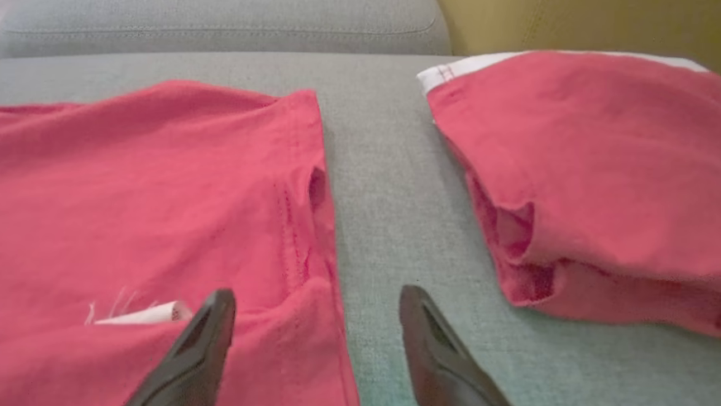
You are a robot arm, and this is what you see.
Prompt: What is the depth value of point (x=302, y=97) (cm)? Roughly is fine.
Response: approx. 22 centimeters

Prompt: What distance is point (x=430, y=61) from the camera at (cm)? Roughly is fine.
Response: approx. 34 centimeters

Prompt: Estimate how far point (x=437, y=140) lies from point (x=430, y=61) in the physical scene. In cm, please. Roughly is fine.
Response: approx. 14 centimeters

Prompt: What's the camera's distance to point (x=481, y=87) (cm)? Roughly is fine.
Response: approx. 22 centimeters

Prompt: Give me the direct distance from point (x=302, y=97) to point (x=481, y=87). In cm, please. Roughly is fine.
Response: approx. 9 centimeters

